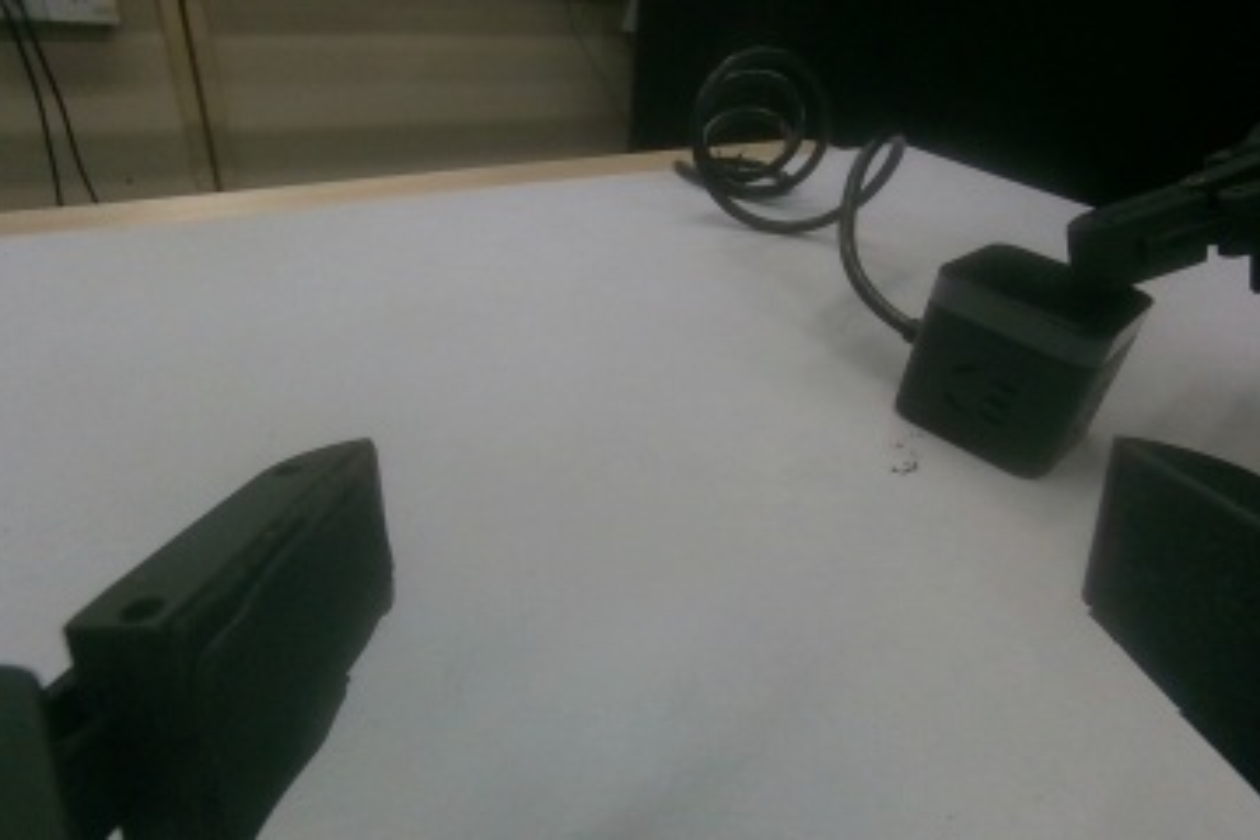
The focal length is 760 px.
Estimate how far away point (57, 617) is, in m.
0.17
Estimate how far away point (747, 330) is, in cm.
32.9
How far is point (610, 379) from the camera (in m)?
0.28
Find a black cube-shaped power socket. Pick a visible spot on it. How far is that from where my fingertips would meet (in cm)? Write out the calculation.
Where the fingertips would meet: at (726, 470), depth ≈ 11.4 cm
Black cube-shaped power socket: at (1023, 337), depth ≈ 24.1 cm
Forward = object depth - fingertip depth = 24.1 - 11.4 = 12.7 cm
Right of the fingertips ≈ 10.5 cm
Down from the fingertips ≈ -3.4 cm
Total distance = √(forward² + right² + down²) = √(12.7² + 10.5² + (-3.4)²) = 16.8 cm
